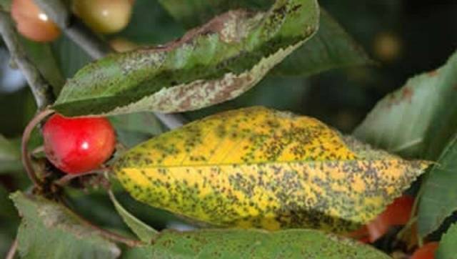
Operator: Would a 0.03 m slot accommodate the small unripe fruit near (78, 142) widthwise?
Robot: yep
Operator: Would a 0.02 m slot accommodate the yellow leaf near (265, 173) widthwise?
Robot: nope
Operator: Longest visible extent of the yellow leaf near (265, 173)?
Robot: roughly 0.079 m
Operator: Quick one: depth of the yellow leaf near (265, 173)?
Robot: roughly 0.382 m
